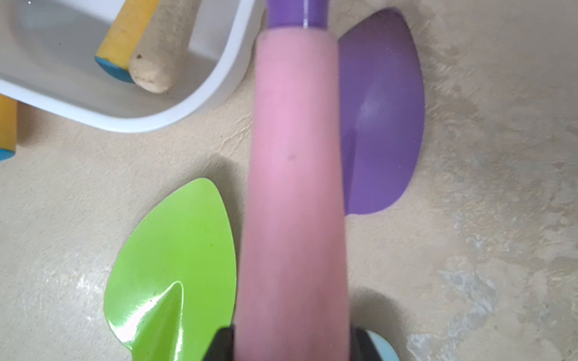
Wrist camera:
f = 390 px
Depth of the spot at [466, 246] from the viewer (cm)? Return JSON. -> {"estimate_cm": 21.9}
I'd like to know which is nearer the camera: the spot at [287, 305] or the spot at [154, 304]. Return JSON. -> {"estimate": "spot at [287, 305]"}
Depth of the spot at [420, 33] from the viewer (cm)? Return JSON. -> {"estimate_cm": 21.6}
Determine whether the spot at [489, 314] is positioned at a distance of less than 9 centimeters from the camera. Return JSON. -> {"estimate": false}
What's the range from the camera to the spot at [203, 234] (cm)? Return JSON. -> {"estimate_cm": 22.3}
Camera-to-spot at [9, 14] range (cm)? Return JSON. -> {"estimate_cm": 21.3}
How long would a straight line from the spot at [420, 33] to the spot at [466, 246] be (cm)? Return JSON. -> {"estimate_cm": 11.3}
